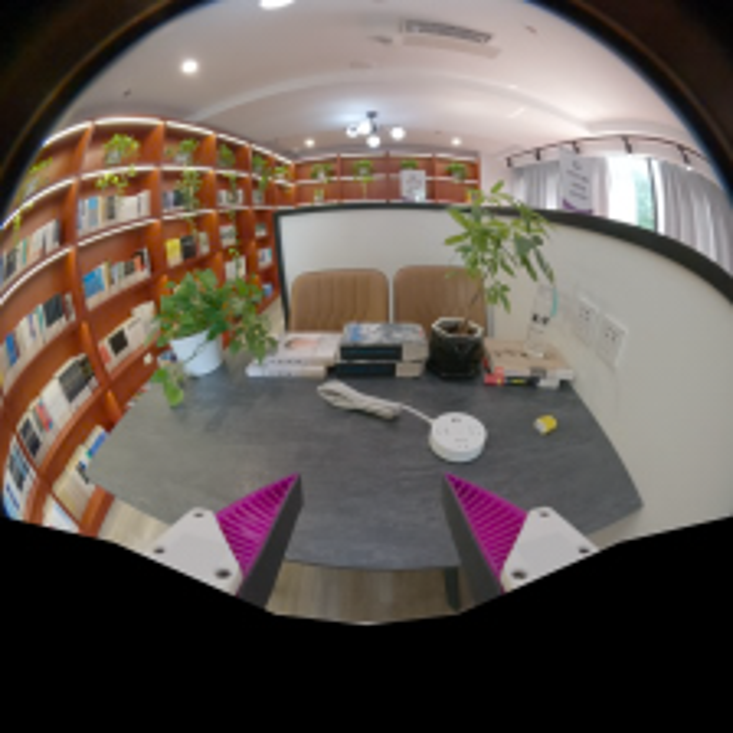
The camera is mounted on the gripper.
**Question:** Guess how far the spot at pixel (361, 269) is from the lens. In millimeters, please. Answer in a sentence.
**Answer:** It's roughly 1132 mm from the lens.

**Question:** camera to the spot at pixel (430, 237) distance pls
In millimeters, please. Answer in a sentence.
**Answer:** I'd estimate 1526 mm.

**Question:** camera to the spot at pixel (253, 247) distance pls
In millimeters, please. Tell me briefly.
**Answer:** 3094 mm or so.

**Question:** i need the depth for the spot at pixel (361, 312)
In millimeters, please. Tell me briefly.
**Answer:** Close to 1162 mm.

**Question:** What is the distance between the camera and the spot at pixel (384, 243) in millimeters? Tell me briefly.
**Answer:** Maybe 1568 mm.

